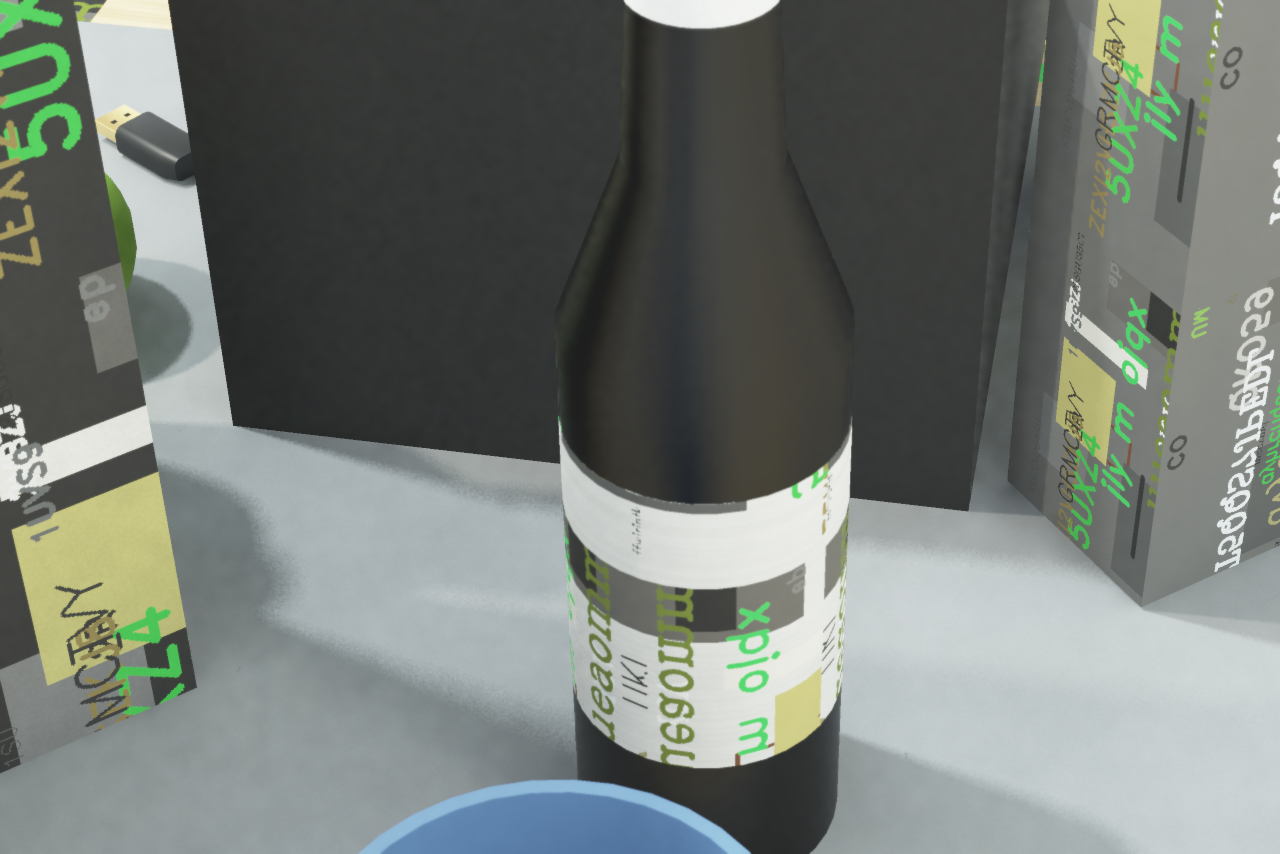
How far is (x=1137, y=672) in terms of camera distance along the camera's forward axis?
64.7 cm

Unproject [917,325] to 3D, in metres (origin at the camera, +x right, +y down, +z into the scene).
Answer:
(0.068, -0.025, 0.659)

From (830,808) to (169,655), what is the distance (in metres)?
0.162

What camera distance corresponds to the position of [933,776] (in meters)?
0.623

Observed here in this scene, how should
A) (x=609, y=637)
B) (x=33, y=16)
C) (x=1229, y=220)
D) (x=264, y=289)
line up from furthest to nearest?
(x=264, y=289), (x=1229, y=220), (x=609, y=637), (x=33, y=16)

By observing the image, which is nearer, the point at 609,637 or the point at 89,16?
the point at 609,637

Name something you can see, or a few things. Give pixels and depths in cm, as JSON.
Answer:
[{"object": "USB stick", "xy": [149, 142], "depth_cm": 81.6}]

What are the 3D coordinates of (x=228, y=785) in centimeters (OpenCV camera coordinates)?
(-9.6, 8.4, 62.5)

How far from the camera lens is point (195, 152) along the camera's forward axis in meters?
0.670

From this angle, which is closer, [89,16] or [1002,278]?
[1002,278]

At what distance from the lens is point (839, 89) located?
62.0 cm

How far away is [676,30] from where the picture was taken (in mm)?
474

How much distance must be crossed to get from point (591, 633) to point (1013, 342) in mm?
227

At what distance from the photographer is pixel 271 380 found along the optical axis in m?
0.714

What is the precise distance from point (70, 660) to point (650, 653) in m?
0.151

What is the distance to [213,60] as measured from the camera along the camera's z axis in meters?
0.651

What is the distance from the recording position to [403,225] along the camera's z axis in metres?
0.671

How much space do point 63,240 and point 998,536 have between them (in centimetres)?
25.7
